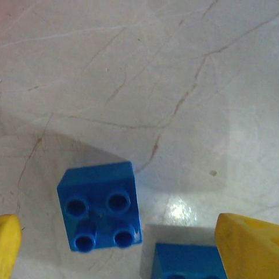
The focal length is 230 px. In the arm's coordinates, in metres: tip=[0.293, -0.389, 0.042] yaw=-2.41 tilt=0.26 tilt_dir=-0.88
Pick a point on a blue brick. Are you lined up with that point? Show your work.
Blue brick: pixel (99, 206)
Where the gripper would land: (117, 226)
Error right in the picture ~ -0.007 m
Error up in the picture ~ 0.009 m
Picture right, in the arm's axes = (cos(yaw), sin(yaw)) = (cos(-2.41), sin(-2.41)) = (-0.744, -0.668)
Picture up, in the arm's axes = (-sin(yaw), cos(yaw)) = (0.668, -0.744)
Move = error right * picture right + error up * picture up = -0.007 * (-0.744, -0.668) + 0.009 * (0.668, -0.744) = (0.011, -0.002) m
Goal = tip + move = (0.293, -0.389) + (0.011, -0.002) = (0.304, -0.391) m
Length of the move = sqrt(0.011**2 + (-0.002)**2) = 0.011 m
Lined up (within 0.02 m)? 0.011 < 0.02, so yes
